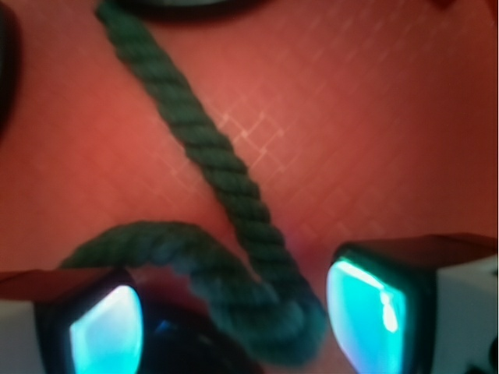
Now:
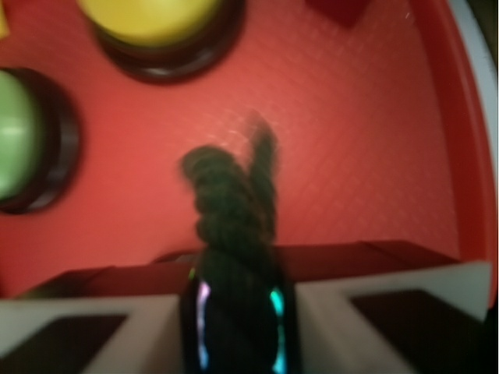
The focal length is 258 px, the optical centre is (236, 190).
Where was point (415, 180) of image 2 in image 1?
out of view
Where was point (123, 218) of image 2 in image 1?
[54, 229]
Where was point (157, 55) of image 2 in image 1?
out of view
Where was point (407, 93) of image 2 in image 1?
out of view
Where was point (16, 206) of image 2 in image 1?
out of view
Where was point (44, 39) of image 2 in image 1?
out of view
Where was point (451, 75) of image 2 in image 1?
out of view
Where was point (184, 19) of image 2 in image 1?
out of view
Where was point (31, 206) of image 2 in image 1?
out of view
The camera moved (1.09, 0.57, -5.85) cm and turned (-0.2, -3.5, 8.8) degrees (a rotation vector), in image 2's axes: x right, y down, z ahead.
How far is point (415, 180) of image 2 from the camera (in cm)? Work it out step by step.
Match in image 1: out of view, so can't triangulate
Depth: about 13.9 cm
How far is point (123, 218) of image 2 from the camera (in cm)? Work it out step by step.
Match in image 1: (54, 229)
Lens distortion: too large to triangulate
Depth: about 14.6 cm
